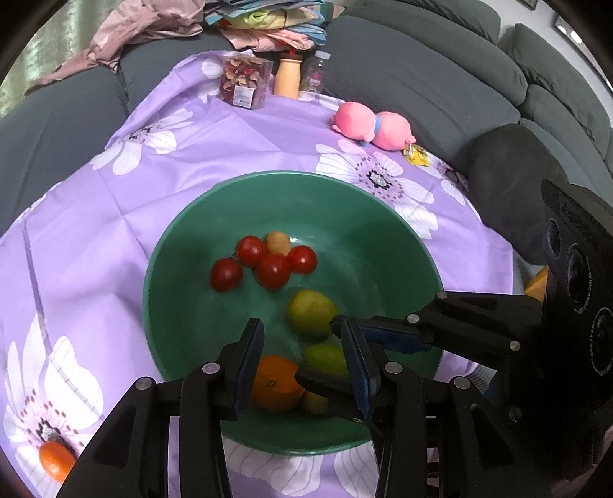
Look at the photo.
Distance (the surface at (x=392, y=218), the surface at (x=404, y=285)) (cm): 5.7
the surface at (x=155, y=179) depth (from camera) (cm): 24.9
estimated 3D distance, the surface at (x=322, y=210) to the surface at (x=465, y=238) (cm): 30.2
